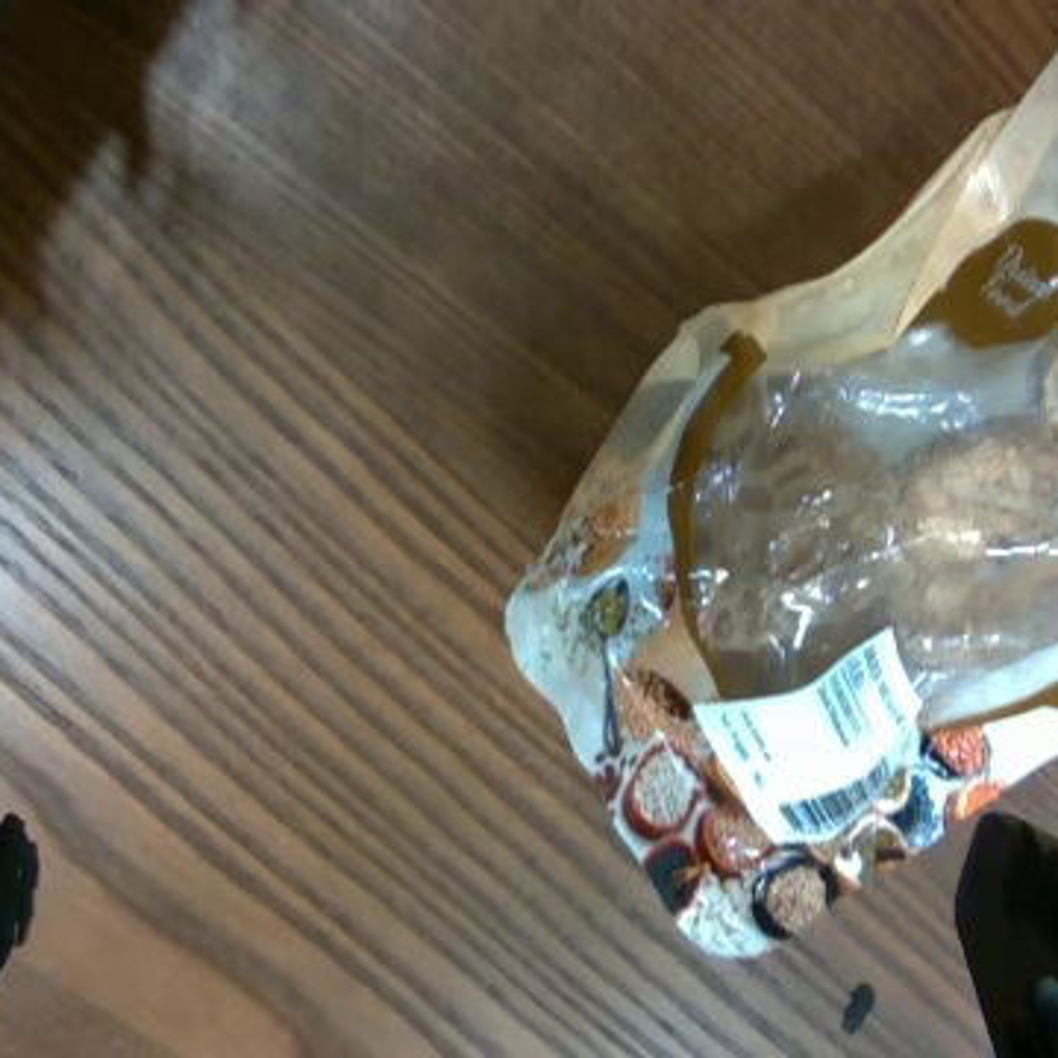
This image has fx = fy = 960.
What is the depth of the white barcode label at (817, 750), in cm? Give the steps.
True size: about 3.8 cm
Endpoints: (736, 784), (919, 709)
Size in pixels = sqrt((919 - 736)^2 + (784 - 709)^2) = 198 px
Distance from the camera = focal length * true size / size in pixels = 960 * 3.8 / 198 = 18.4 cm
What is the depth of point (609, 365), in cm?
18.7
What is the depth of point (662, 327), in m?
0.186
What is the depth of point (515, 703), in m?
0.205
